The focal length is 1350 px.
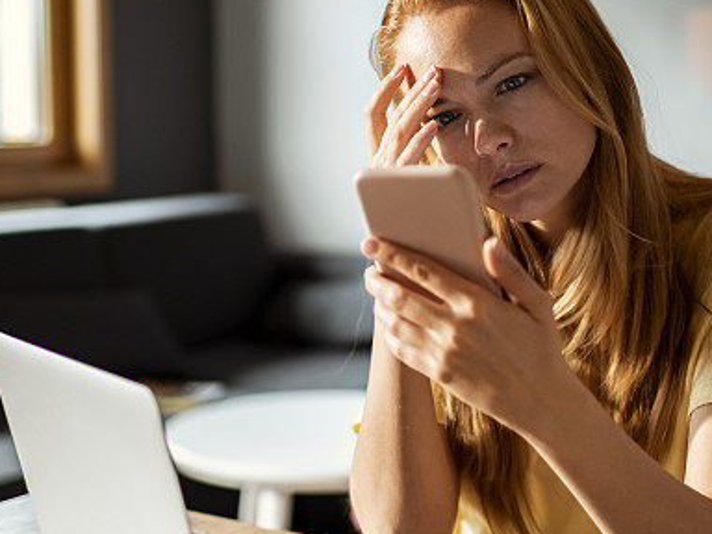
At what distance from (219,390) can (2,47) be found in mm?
1518

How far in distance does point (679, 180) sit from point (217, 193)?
3727mm

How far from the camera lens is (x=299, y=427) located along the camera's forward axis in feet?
8.73

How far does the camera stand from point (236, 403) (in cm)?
283

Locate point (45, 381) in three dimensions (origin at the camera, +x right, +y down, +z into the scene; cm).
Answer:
(-22, 8, 98)

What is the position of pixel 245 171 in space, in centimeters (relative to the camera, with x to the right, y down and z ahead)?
(-40, -35, 494)

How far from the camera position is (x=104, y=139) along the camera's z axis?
4.47 m

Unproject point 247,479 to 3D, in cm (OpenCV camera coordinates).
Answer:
(-19, 37, 234)

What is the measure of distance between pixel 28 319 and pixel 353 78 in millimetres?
1631

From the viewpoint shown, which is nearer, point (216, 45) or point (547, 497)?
point (547, 497)

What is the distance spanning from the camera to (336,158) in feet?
15.5

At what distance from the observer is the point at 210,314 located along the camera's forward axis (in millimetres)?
4244

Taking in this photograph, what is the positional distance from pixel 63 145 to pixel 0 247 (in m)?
0.92

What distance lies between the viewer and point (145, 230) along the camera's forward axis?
4069 mm

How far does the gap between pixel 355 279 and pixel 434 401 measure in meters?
2.96

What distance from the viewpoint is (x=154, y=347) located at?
12.1 feet

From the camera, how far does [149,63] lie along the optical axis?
15.3 ft

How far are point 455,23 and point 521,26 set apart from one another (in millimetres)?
63

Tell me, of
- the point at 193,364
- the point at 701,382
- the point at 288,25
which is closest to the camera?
the point at 701,382

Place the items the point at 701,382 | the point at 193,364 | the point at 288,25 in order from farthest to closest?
1. the point at 288,25
2. the point at 193,364
3. the point at 701,382

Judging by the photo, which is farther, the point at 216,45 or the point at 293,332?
the point at 216,45

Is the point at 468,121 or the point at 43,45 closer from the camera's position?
the point at 468,121

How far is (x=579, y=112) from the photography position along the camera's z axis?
124 centimetres
